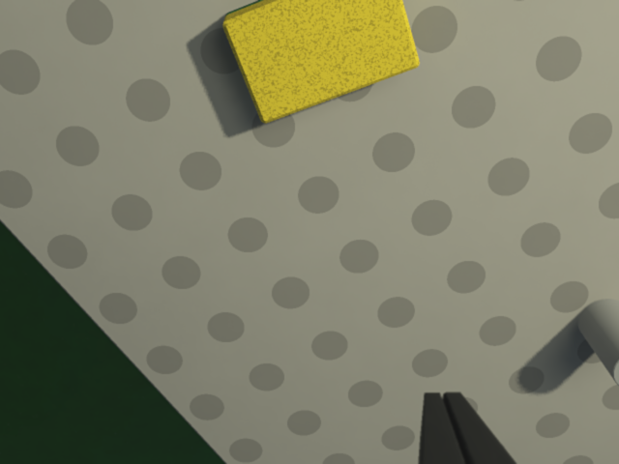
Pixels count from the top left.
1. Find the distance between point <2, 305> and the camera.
1515 millimetres
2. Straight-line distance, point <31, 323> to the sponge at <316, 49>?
1388 millimetres
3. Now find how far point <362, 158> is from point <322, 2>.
104 millimetres
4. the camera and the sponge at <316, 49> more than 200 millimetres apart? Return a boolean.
true
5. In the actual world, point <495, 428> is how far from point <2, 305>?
1301 millimetres
